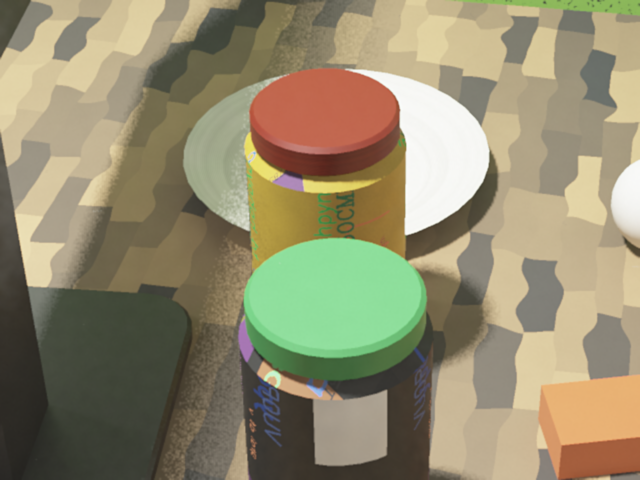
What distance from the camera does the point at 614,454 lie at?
682mm

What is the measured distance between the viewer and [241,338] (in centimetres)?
59.6

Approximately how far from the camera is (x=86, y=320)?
29.97 inches

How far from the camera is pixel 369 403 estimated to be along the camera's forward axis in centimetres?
57.5

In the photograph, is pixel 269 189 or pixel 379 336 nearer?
pixel 379 336

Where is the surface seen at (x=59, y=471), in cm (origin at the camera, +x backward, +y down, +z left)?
(-68.4, 10.0, 11.2)

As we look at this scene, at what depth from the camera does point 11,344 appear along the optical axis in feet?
2.149

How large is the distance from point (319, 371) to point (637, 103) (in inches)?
16.27

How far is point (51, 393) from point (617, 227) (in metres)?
0.304

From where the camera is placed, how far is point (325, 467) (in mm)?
593

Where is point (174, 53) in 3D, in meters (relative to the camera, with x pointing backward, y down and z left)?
(-0.970, -0.114, 0.089)

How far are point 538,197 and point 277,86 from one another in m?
0.204

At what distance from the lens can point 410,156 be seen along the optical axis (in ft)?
2.861

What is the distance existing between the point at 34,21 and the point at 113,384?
0.355 metres

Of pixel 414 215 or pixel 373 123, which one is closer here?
pixel 373 123

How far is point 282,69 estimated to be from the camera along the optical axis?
0.953 meters

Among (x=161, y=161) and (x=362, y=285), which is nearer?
(x=362, y=285)
